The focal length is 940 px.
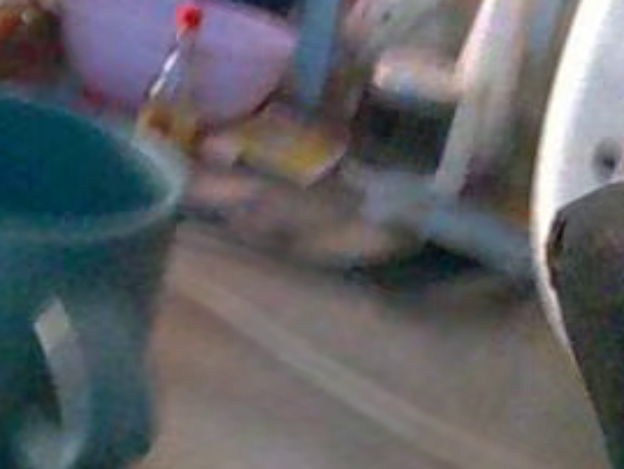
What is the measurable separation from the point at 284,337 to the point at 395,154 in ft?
0.565

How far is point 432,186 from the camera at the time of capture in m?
0.487

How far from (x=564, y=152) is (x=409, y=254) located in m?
0.140

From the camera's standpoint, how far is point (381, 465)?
290mm

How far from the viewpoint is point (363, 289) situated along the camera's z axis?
39.9 cm

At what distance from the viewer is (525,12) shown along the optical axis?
467 millimetres

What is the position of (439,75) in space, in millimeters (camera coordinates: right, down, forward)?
(64, -82, 491)

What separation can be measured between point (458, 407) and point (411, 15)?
0.254 m

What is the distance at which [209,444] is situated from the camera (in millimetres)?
279

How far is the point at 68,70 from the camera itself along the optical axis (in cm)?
51.9

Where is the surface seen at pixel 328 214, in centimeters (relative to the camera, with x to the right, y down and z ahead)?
(0.7, -1.0, 45.2)

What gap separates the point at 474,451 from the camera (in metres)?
0.308

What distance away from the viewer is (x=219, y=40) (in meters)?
0.531

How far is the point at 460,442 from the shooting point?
1.024 feet

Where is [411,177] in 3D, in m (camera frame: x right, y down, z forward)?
(0.049, -0.030, 0.491)
